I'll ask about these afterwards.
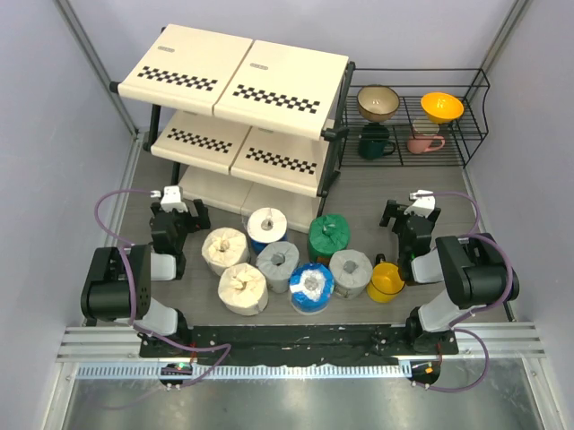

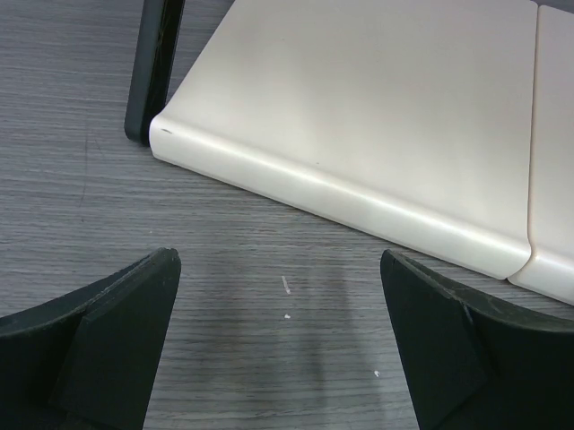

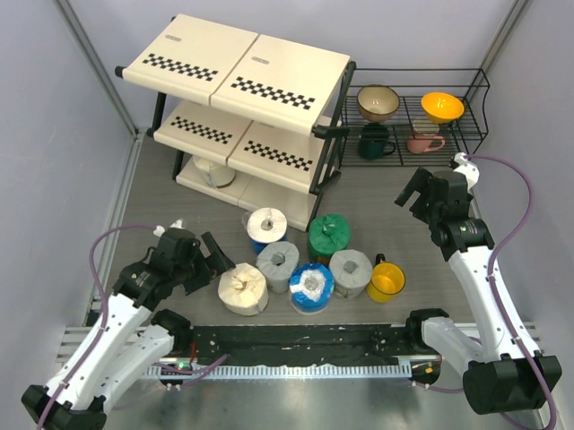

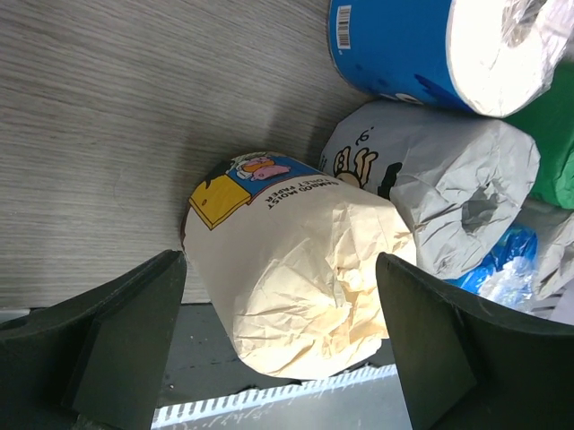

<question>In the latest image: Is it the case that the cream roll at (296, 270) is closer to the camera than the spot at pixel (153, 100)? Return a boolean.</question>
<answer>true</answer>
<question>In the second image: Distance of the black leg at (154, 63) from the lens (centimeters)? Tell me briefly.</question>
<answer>Roughly 19.8 cm from the viewpoint.</answer>
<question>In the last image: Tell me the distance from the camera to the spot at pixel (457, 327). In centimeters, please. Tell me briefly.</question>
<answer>Around 8.0 cm.</answer>
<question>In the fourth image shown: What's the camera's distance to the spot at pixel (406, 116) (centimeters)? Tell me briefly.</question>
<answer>About 23.7 cm.</answer>
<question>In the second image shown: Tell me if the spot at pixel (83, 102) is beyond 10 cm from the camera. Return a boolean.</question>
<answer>true</answer>
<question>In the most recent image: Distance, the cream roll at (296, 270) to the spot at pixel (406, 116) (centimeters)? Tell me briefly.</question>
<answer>It comes to 14.3 cm.</answer>
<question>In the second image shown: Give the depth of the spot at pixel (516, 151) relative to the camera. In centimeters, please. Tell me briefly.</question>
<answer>Roughly 22.7 cm from the viewpoint.</answer>
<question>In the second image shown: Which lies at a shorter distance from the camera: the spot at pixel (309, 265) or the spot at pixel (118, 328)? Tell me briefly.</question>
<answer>Pretty sure it's the spot at pixel (118, 328).</answer>
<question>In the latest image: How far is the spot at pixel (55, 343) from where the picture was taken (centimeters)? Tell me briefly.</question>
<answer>6.5 cm, roughly.</answer>
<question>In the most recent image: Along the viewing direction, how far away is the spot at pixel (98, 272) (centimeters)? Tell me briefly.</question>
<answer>It's 23.1 cm away.</answer>
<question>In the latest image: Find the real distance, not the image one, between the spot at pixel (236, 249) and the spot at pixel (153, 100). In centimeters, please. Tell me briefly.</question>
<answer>Best guess: 10.5 cm.</answer>
